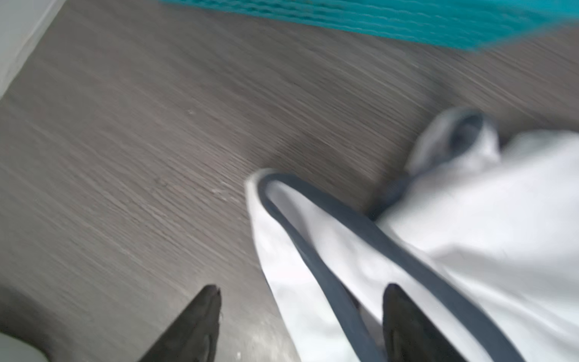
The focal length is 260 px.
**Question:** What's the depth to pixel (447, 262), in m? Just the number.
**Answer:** 0.18

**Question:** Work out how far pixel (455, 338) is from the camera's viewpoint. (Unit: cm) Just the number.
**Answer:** 16

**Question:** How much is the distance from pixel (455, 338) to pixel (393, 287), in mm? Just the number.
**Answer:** 111

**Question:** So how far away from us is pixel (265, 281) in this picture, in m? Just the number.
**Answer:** 0.20

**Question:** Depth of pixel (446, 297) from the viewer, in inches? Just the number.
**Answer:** 7

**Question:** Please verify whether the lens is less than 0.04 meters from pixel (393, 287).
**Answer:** No

